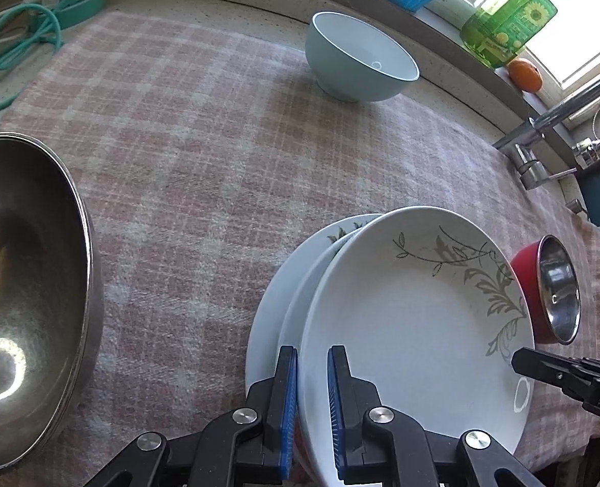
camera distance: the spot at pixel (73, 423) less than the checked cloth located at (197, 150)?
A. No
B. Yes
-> B
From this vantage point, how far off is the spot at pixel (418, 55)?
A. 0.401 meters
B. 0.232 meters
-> A
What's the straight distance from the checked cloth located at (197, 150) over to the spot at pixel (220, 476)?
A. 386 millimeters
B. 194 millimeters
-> B
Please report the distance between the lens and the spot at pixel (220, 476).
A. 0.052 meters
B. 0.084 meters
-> A
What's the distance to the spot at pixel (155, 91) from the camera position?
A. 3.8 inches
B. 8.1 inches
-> B
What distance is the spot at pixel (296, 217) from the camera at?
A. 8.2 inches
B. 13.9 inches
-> A
